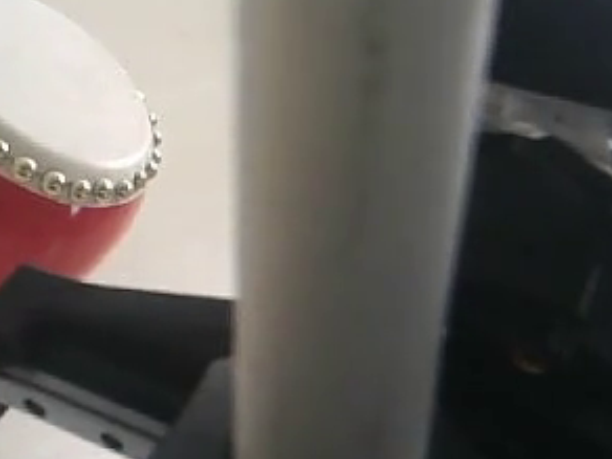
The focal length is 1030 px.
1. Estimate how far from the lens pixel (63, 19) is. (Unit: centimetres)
43.7 cm
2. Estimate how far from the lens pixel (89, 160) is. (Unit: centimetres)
38.0 cm
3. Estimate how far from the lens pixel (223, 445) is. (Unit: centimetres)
9.5 cm
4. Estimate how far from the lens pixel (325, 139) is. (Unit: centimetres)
6.1 cm
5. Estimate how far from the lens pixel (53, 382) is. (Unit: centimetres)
16.8 cm
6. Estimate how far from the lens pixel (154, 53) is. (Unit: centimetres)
69.6 cm
